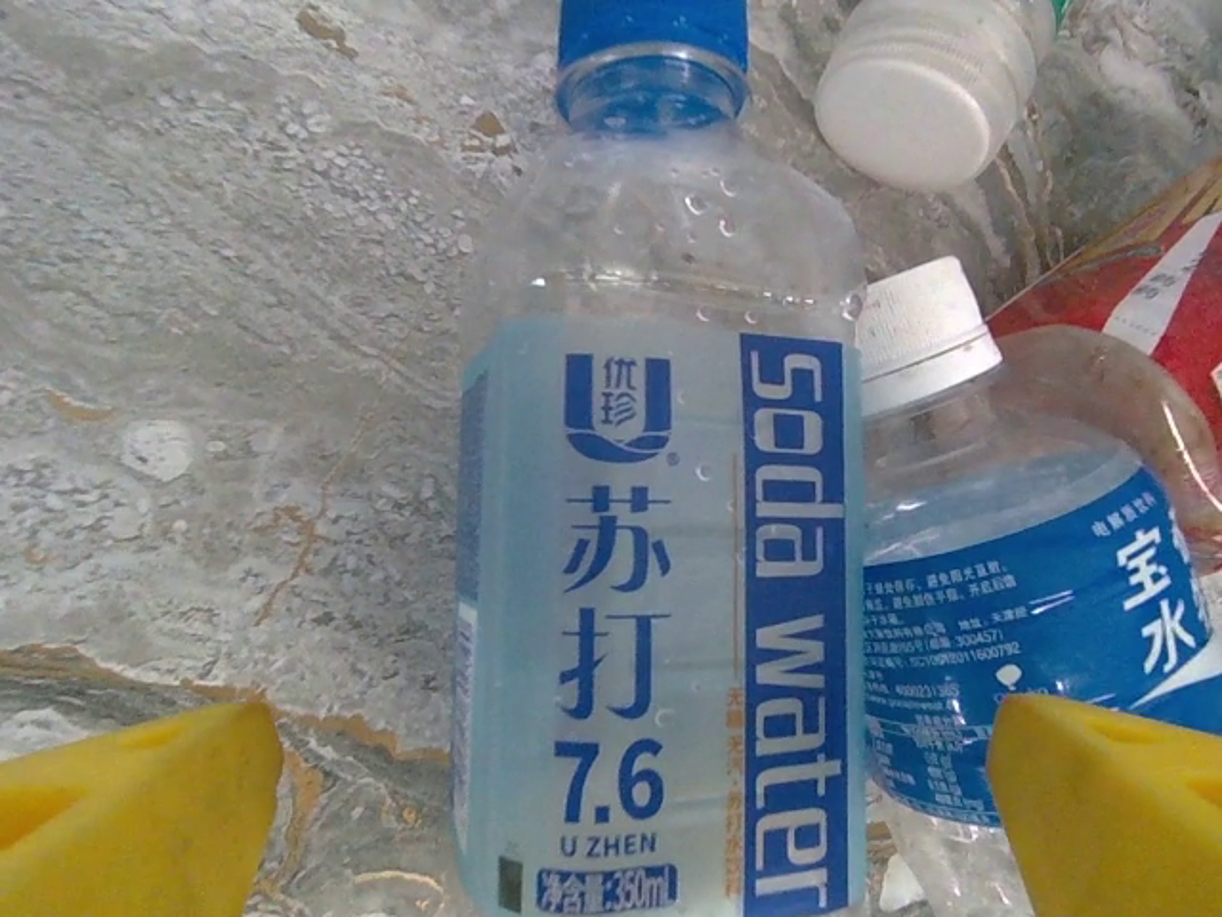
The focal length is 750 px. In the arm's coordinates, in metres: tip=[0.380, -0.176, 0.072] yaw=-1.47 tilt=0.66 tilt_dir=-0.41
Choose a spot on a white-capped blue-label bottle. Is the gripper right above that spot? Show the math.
White-capped blue-label bottle: pixel (1012, 593)
Spot straight below the gripper: (630, 741)
Gap right in the picture ≈ 0.056 m
Gap up in the picture ≈ 0.017 m
Picture right, in the arm's axes = (cos(yaw), sin(yaw)) = (cos(-1.47), sin(-1.47)) = (0.101, -0.995)
Picture up, in the arm's axes = (-sin(yaw), cos(yaw)) = (0.995, 0.101)
Move = gap right × picture right + gap up × picture up = 0.056 × (0.101, -0.995) + 0.017 × (0.995, 0.101) = (0.023, -0.054) m
New position = tip + move = (0.380, -0.176) + (0.023, -0.054) = (0.403, -0.230) m
Length of the move = √(0.023² + (-0.054)²) = 0.059 m
Lined up (within 0.02 m)? 0.059 ≥ 0.02, so no
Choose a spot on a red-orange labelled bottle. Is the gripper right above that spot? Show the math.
Red-orange labelled bottle: pixel (1146, 306)
Spot straight below the gripper: (630, 741)
Gap right in the picture ≈ 0.094 m
Gap up in the picture ≈ 0.066 m
Picture right, in the arm's axes = (cos(yaw), sin(yaw)) = (cos(-1.47), sin(-1.47)) = (0.101, -0.995)
Picture up, in the arm's axes = (-sin(yaw), cos(yaw)) = (0.995, 0.101)
Move = gap right × picture right + gap up × picture up = 0.094 × (0.101, -0.995) + 0.066 × (0.995, 0.101) = (0.075, -0.087) m
New position = tip + move = (0.380, -0.176) + (0.075, -0.087) = (0.455, -0.263) m
Length of the move = √(0.075² + (-0.087)²) = 0.115 m
Lined up (within 0.02 m)? 0.115 ≥ 0.02, so no
